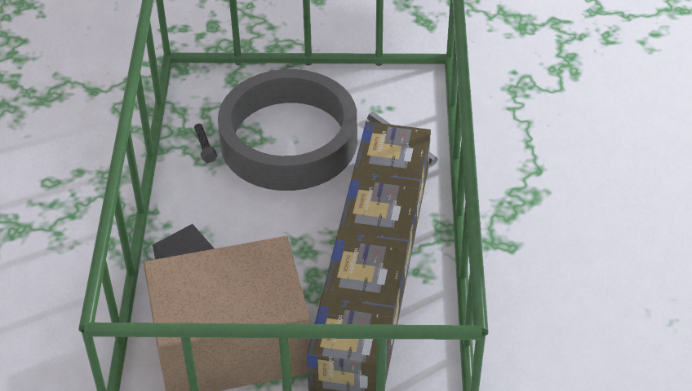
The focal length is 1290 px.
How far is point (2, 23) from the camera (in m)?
0.971
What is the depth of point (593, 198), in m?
0.846
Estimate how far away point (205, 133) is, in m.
0.881
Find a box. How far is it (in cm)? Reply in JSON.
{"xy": [228, 297], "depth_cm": 72.4}
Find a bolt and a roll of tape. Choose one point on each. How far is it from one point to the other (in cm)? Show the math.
Bolt: at (207, 150), depth ~ 86.5 cm
Roll of tape: at (288, 166), depth ~ 83.5 cm
Difference across the image ~ 5.7 cm
Depth difference = 86.5 - 83.5 = 3.0 cm
Total distance = sqrt(difference across the image**2 + depth difference**2) = sqrt(5.7**2 + 3.0**2) = 6.4 cm
